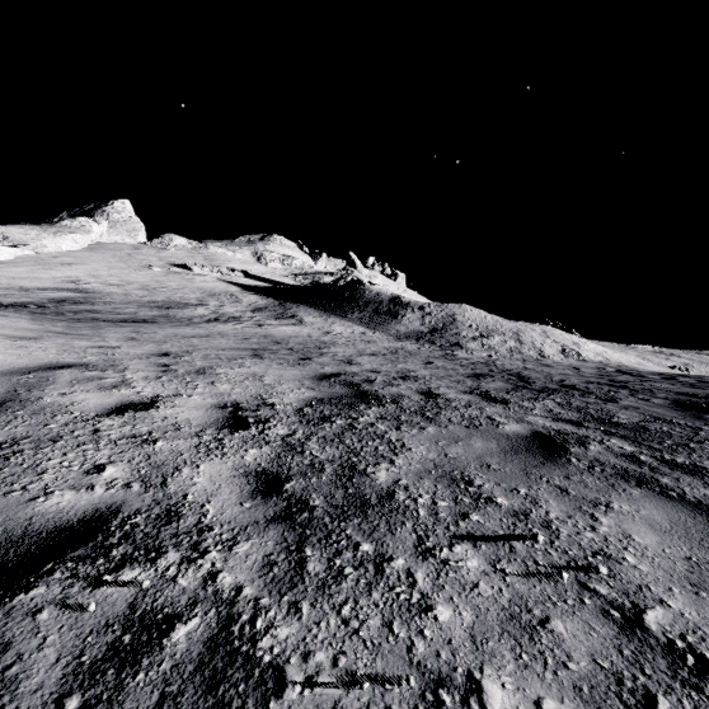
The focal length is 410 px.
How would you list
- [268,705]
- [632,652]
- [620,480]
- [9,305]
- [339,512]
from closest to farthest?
[268,705] < [632,652] < [339,512] < [620,480] < [9,305]

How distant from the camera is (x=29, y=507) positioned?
7.14 feet

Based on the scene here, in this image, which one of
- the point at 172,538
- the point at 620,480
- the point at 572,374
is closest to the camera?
the point at 172,538

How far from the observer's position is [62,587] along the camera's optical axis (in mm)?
1676

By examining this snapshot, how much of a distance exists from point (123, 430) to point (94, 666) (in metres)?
2.35

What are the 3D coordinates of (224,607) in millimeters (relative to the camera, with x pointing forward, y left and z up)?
(1701, 540, -1049)

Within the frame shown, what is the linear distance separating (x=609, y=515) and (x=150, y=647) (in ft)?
8.78

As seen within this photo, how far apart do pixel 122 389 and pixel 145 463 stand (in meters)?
2.08

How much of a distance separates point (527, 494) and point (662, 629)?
3.94 ft

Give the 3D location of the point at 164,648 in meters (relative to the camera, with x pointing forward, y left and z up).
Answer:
(1.48, 0.68, -1.06)

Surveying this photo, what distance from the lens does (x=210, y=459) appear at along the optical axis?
3.12 metres

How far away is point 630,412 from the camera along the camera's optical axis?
6.08 meters

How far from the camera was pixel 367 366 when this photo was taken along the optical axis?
9488 millimetres

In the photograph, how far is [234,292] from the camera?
32430mm

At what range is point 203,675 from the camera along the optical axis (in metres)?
1.40

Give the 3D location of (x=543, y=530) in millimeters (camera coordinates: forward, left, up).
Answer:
(2449, -1119, -1045)

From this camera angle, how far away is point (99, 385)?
4.59 meters

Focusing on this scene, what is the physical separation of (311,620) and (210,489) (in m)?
1.27

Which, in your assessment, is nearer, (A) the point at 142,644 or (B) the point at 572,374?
(A) the point at 142,644

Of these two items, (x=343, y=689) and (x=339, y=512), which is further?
(x=339, y=512)

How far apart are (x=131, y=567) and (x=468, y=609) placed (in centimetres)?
151

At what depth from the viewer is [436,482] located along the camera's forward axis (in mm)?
3049

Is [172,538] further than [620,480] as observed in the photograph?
No
